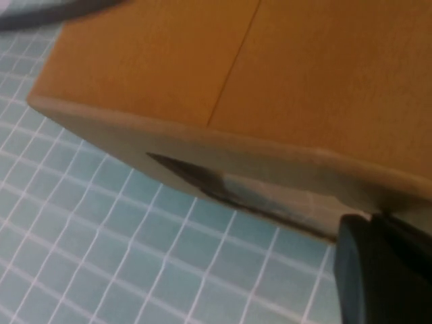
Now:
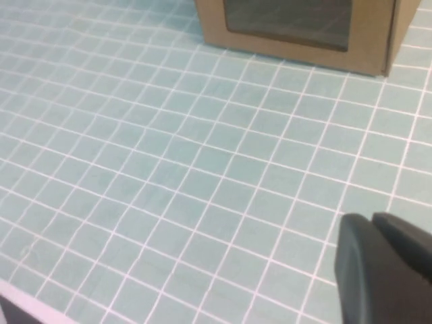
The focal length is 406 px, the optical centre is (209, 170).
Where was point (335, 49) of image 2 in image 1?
out of view
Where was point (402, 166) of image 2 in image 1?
out of view
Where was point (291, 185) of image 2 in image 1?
out of view
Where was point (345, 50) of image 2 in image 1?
out of view
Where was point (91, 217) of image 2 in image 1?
out of view
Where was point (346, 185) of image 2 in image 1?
out of view
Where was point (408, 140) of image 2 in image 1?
out of view
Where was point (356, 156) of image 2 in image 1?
out of view
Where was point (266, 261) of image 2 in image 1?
out of view
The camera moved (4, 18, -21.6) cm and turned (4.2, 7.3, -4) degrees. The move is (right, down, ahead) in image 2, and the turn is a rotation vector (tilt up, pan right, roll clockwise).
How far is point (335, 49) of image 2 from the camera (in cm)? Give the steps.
Same point in image 1: out of view, so can't triangulate
Estimated depth ≈ 53.3 cm
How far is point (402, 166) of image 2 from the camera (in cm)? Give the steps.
Same point in image 1: out of view, so can't triangulate
Estimated depth ≈ 46.0 cm
